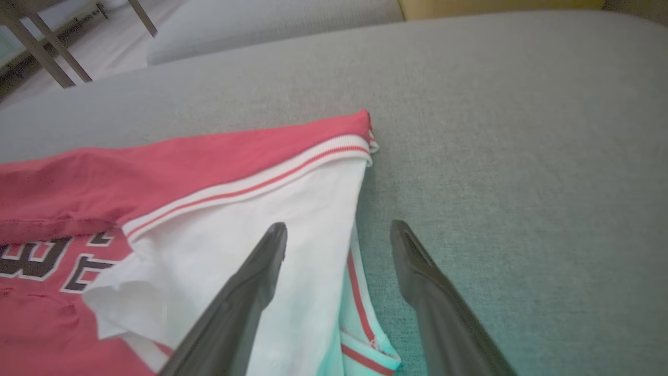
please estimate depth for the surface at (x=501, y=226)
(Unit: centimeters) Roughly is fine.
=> 14 centimetres
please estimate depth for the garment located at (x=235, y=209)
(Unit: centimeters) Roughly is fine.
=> 15 centimetres
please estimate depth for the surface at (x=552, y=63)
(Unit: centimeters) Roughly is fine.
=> 21 centimetres
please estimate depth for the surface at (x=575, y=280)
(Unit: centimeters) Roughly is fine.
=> 12 centimetres
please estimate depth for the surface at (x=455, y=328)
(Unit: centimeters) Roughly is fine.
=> 6 centimetres
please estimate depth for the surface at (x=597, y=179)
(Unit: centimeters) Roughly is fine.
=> 15 centimetres
